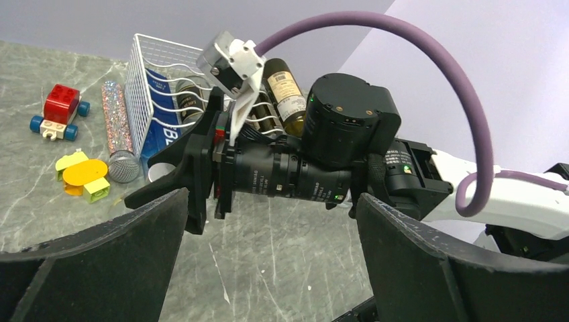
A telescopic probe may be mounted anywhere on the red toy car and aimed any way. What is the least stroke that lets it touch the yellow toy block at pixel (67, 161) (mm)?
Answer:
41
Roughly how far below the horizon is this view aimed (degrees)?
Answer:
39
